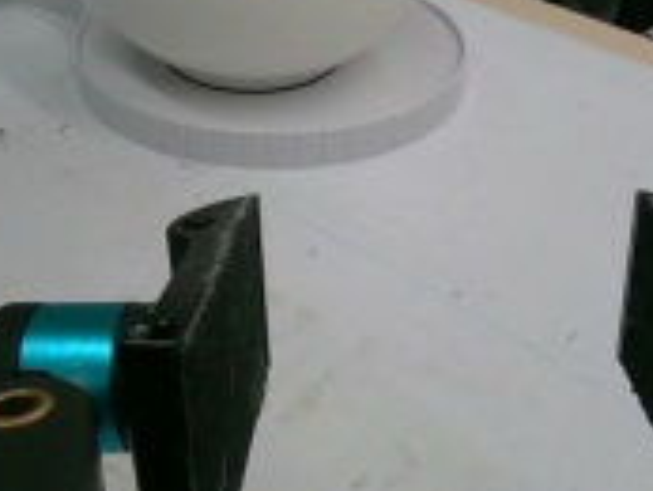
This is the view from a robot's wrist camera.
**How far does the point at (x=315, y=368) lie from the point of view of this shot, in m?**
0.229 m

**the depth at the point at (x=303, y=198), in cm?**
29.5 cm

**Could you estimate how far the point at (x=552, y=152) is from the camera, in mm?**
323 mm

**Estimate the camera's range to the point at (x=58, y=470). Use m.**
0.066 m

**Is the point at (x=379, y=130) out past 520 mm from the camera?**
no

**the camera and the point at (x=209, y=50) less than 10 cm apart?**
no

